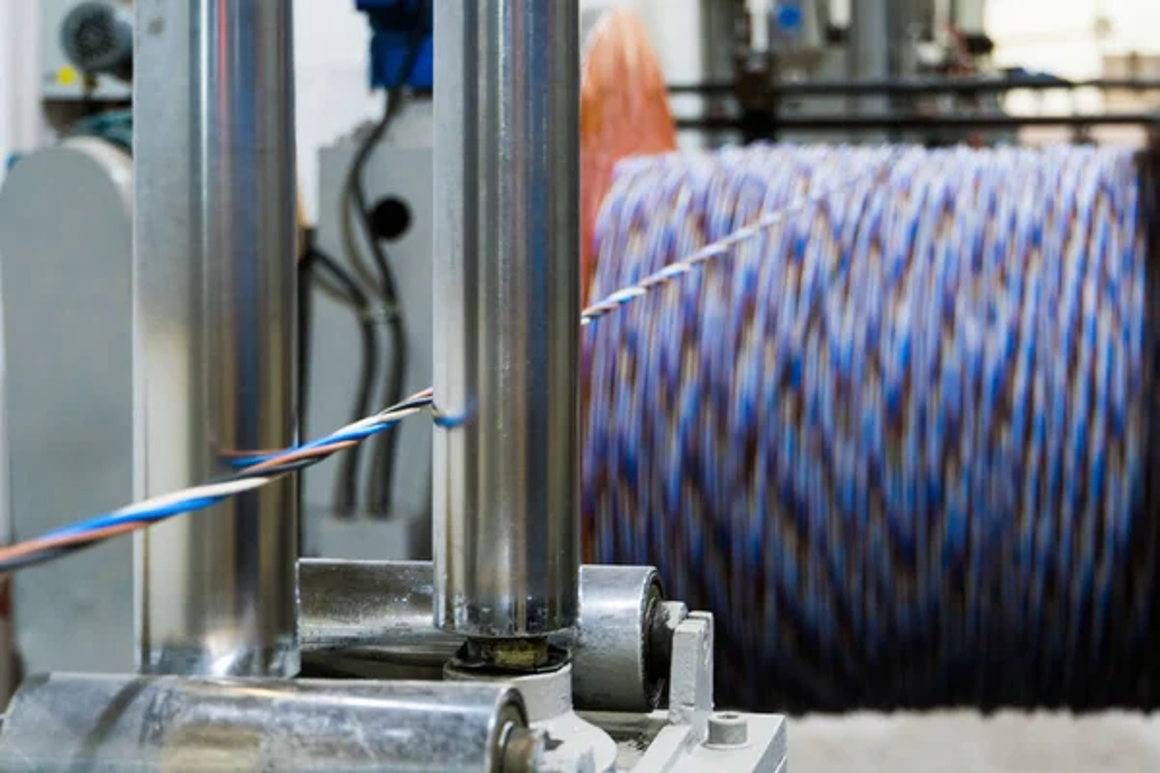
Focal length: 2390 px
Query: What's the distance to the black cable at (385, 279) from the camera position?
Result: I'd estimate 10.0 ft.
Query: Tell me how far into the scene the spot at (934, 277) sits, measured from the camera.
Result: Somewhere near 9.5 ft.
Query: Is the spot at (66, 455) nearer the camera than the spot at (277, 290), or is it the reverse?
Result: The spot at (277, 290) is the nearer one.
